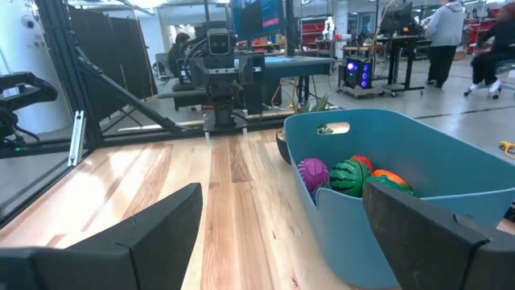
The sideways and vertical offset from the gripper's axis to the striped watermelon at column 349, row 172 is 12.2 centimeters to the right and 11.4 centimeters down.
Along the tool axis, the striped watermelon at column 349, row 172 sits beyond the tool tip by 25.0 centimeters.
